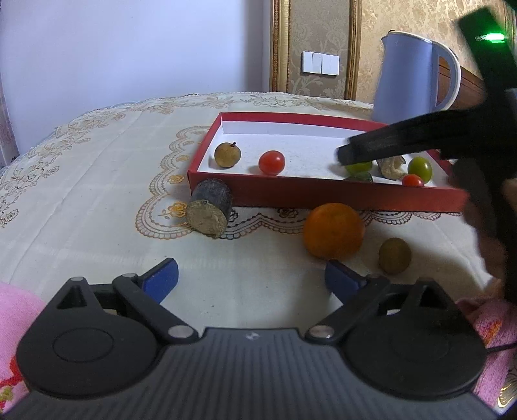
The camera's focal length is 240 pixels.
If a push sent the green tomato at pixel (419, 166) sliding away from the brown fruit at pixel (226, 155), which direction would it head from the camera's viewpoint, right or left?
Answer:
Right
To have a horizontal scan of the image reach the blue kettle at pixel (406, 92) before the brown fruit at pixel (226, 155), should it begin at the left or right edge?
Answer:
Right
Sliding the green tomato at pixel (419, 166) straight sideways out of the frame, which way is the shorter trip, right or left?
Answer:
Right
